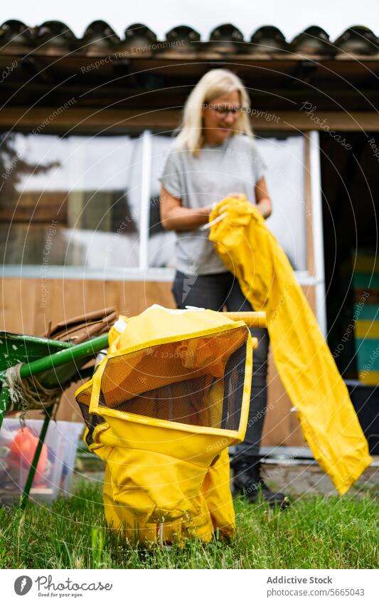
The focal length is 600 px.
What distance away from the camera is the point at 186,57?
10.8 feet

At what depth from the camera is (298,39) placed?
3.18 m

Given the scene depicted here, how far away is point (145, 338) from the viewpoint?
4.38 feet

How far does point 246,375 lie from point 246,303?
1.00 metres

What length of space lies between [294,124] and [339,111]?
31cm

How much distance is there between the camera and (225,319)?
1390mm

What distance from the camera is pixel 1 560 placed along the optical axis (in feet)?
4.72

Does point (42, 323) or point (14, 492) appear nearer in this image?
point (14, 492)

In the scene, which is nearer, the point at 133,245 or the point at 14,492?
the point at 14,492

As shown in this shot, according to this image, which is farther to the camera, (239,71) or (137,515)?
(239,71)

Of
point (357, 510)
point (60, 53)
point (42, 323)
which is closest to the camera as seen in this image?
point (357, 510)

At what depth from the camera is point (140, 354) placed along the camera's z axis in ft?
4.33

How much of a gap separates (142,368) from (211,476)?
393 millimetres

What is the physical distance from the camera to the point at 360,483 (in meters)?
2.72

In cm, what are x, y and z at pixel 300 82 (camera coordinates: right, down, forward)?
(68, -134, 366)

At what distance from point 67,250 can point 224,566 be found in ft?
10.2

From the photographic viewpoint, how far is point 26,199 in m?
4.30

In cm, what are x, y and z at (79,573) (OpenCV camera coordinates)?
(-25, 62, 138)

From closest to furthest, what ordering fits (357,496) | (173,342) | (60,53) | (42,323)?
(173,342), (357,496), (60,53), (42,323)

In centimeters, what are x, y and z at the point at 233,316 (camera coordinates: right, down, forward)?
(11, 4, 148)

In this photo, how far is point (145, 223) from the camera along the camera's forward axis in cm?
398

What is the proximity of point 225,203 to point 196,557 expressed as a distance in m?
1.23

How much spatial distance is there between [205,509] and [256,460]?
2.65ft
